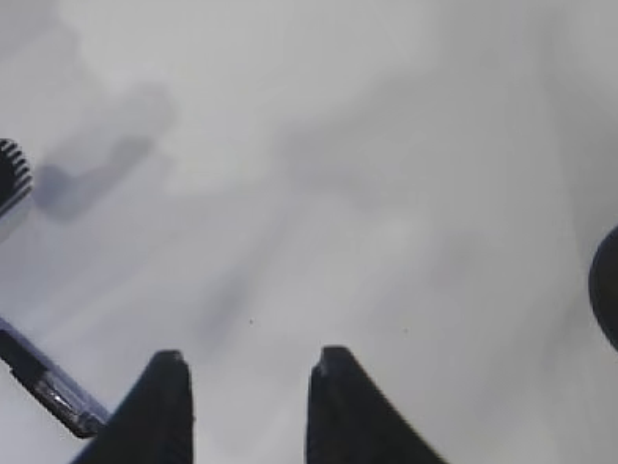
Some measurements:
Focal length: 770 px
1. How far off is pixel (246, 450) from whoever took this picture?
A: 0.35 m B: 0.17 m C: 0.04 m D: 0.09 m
A: 0.35 m
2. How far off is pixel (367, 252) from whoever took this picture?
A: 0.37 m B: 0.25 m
A: 0.37 m
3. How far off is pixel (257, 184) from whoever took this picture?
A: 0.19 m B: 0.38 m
B: 0.38 m
